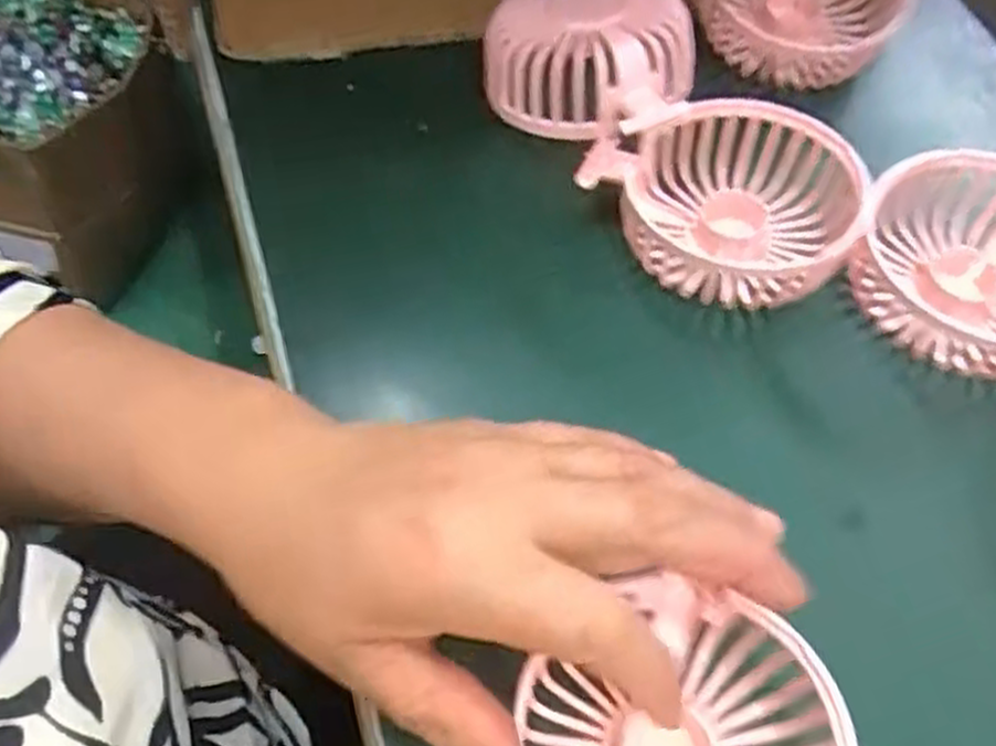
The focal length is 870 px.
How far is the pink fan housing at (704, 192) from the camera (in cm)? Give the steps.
Edges: (576, 182), (871, 182)
Actual size ≈ 11.6 cm
Size in pixels = 871 - 576 = 295 px
Distance = focal length * actual size / size in pixels = 870 * 11.6 / 295 = 34.2 cm
